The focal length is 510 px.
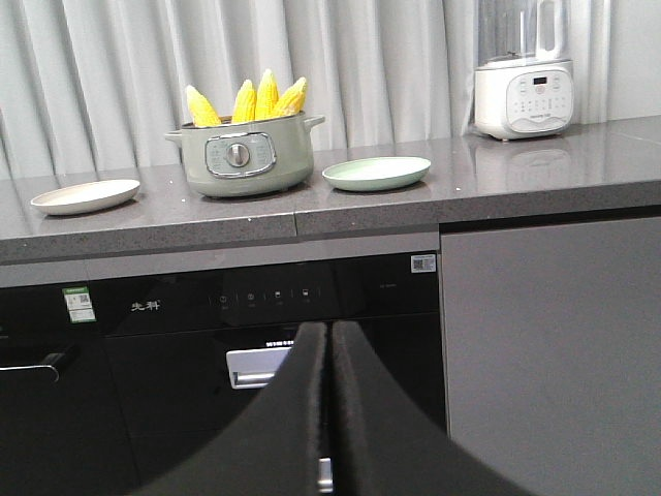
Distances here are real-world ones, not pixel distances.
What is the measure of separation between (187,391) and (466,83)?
3.316 ft

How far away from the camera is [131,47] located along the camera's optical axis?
1.356m

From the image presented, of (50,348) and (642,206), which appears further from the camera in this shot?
(50,348)

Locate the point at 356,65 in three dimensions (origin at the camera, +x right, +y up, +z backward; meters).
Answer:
(0.072, 0.446, -1.369)

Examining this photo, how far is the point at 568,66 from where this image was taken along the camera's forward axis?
1.159 meters

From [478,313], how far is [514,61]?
2.075 ft

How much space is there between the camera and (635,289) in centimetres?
83.5

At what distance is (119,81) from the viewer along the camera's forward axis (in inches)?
55.89

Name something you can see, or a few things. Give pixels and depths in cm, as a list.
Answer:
- white blender (522, 71): 114.4 cm

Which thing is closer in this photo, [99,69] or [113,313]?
[113,313]

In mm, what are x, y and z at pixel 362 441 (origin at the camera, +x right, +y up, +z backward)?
(4, -29, -71)

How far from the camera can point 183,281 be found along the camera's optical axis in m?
0.876

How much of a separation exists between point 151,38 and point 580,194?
1.133m

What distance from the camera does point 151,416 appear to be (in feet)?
3.170

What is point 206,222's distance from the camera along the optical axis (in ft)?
2.709

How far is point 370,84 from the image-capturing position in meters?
1.370

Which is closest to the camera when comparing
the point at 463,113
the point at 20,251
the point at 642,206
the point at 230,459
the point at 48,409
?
the point at 230,459

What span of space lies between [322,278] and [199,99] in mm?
441
